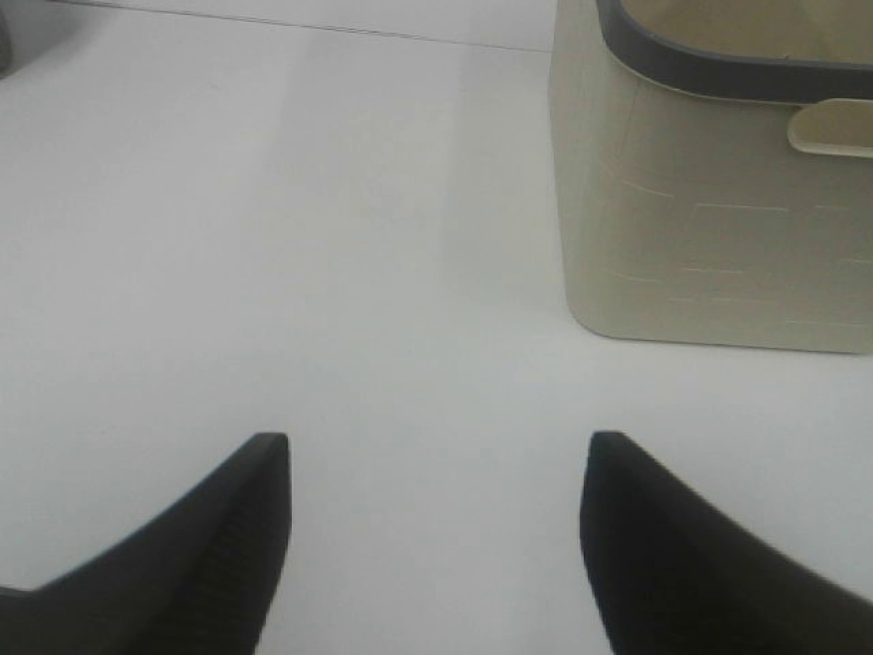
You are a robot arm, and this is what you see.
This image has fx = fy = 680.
Question: How far left or right should I steer the arm to line up with the beige bin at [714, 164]?
Answer: right by 13.7 centimeters

Question: How far must the jaws travel forward to reach the level of the beige bin?
Answer: 22.7 centimeters

